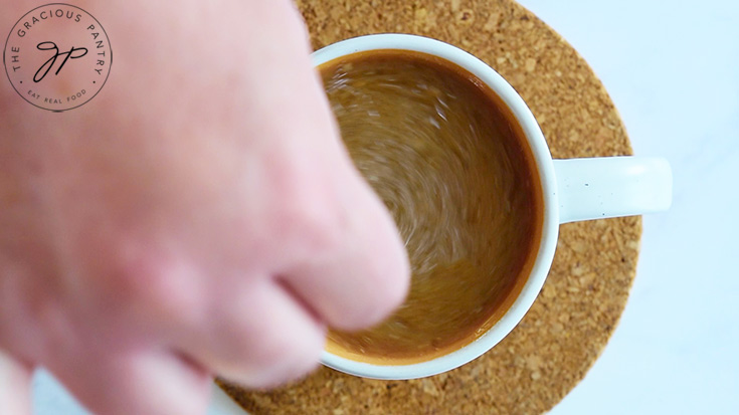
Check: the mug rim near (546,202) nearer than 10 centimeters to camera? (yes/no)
no
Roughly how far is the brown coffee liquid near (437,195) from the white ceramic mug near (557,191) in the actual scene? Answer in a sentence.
Measured in 3D, the distance from the brown coffee liquid near (437,195) to the white ceramic mug near (557,191) is 5 centimeters.
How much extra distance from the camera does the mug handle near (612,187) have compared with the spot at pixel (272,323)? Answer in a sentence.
Relative to the spot at pixel (272,323), the mug handle near (612,187) is further back by 9 centimeters.
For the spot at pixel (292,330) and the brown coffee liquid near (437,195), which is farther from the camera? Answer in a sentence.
Between the spot at pixel (292,330) and the brown coffee liquid near (437,195), the greater distance from the camera belongs to the brown coffee liquid near (437,195).
